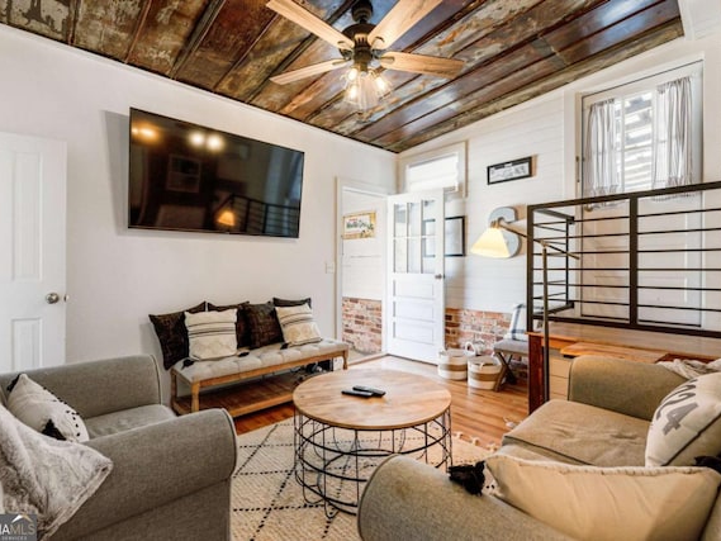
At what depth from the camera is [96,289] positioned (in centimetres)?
265

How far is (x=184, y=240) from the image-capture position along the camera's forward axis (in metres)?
3.07

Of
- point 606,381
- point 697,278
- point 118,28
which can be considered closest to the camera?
point 606,381

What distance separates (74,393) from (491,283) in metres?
3.52

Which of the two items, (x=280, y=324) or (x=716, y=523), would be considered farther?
(x=280, y=324)

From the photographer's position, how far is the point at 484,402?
10.2ft

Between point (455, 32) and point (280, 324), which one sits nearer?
point (455, 32)

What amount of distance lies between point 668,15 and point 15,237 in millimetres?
4514

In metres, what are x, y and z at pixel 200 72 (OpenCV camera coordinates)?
(-1.24, -1.53, 2.84)

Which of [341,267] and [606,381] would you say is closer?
[606,381]

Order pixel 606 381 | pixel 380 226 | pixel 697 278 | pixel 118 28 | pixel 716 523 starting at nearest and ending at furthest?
1. pixel 716 523
2. pixel 606 381
3. pixel 118 28
4. pixel 697 278
5. pixel 380 226

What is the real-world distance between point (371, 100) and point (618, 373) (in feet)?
6.79

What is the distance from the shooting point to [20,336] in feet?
7.22

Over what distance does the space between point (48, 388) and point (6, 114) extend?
1.85 m

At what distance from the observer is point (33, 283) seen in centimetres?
225

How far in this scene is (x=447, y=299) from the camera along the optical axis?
4.29 metres

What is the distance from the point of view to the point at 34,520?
850 millimetres

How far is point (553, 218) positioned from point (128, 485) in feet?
12.2

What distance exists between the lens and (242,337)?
3193 millimetres

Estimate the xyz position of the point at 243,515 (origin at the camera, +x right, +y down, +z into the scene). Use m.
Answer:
(-0.54, 1.14, 1.71)

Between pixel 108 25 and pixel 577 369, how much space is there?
136 inches

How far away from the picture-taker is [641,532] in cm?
73

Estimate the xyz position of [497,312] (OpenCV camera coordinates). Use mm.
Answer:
(1437, 439, 3847)
